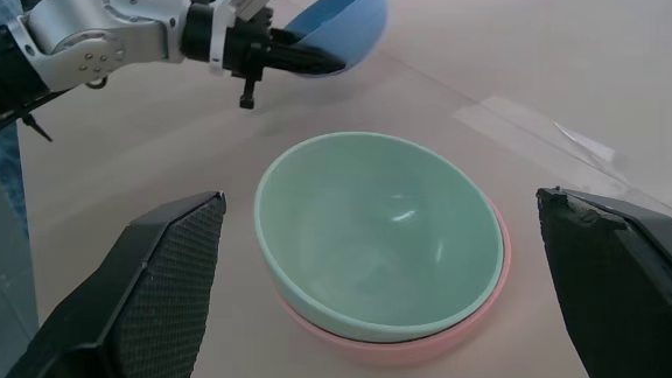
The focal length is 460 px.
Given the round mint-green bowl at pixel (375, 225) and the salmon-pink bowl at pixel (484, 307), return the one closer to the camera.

The salmon-pink bowl.

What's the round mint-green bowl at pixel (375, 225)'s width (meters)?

Around 0.127 m.

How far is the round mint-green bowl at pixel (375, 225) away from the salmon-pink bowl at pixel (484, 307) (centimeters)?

Around 8.8 cm.

